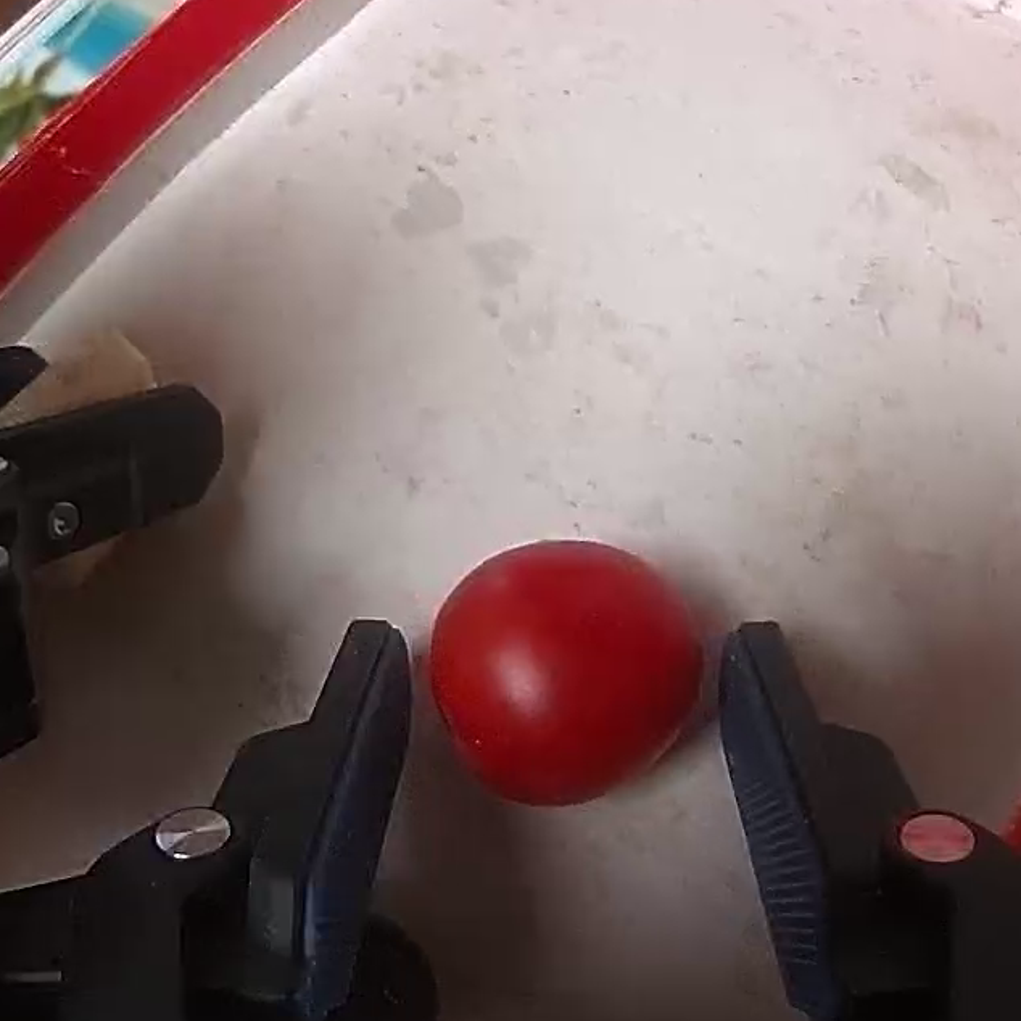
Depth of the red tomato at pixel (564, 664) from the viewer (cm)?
10.5 cm
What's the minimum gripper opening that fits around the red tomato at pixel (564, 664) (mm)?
31 mm
